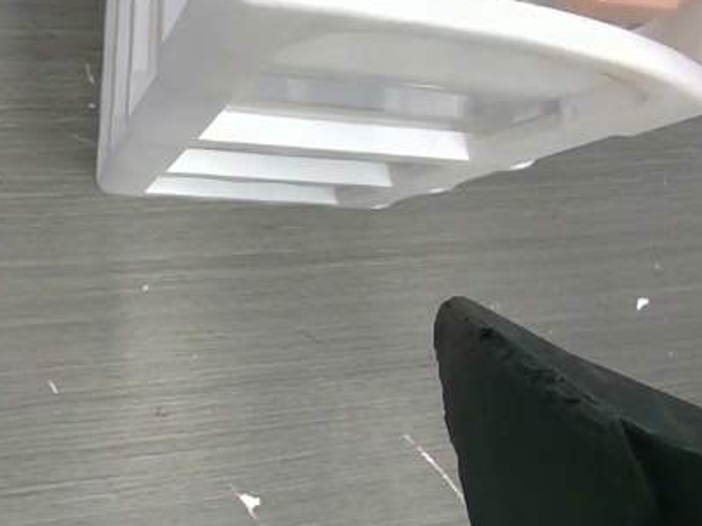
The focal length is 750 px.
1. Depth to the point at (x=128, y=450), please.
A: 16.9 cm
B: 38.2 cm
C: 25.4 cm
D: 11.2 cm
B: 38.2 cm
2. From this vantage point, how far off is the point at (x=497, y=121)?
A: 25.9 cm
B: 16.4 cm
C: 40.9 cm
A: 25.9 cm
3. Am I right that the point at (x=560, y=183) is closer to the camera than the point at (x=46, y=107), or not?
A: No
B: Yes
A: No
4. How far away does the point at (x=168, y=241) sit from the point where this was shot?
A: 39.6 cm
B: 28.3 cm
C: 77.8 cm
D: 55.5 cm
A: 39.6 cm
